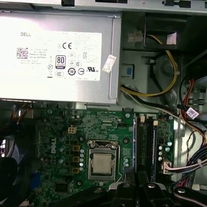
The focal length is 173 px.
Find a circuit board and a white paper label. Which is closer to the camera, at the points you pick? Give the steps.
Circuit board: at (65, 135), depth ≈ 28.5 cm
White paper label: at (58, 57), depth ≈ 15.0 cm
Comparison: 15.0 < 28.5
Closer: white paper label
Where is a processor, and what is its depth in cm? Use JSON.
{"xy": [103, 164], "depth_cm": 28.6}
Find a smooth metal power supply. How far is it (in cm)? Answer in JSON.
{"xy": [12, 87], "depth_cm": 15.0}
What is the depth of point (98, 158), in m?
0.286
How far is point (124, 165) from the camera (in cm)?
28.8
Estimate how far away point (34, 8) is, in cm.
14.9
